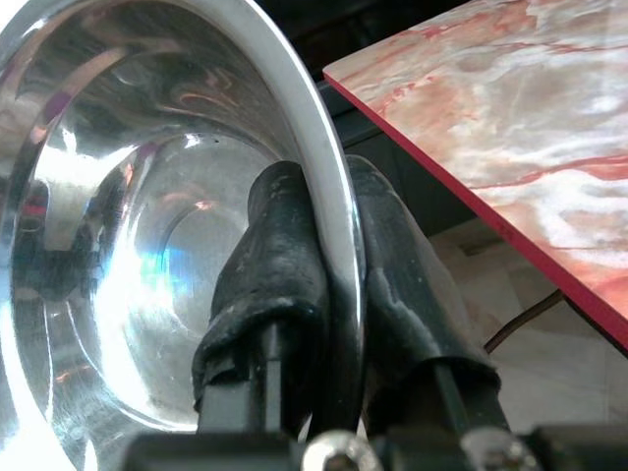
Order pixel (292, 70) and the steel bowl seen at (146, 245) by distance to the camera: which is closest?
It looks like pixel (292, 70) is nearer.

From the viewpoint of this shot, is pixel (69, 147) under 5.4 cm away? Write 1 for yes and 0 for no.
0

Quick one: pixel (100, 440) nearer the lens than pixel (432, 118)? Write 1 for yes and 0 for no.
1

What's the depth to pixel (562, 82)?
Its depth is about 35.0 cm.

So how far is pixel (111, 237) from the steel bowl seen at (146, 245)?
Best guess: 1.5 cm.

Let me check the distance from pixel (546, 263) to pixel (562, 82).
Roughly 22.8 cm.

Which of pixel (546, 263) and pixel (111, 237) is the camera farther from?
Farther: pixel (546, 263)

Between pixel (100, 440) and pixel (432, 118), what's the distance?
Roughly 36.9 cm.

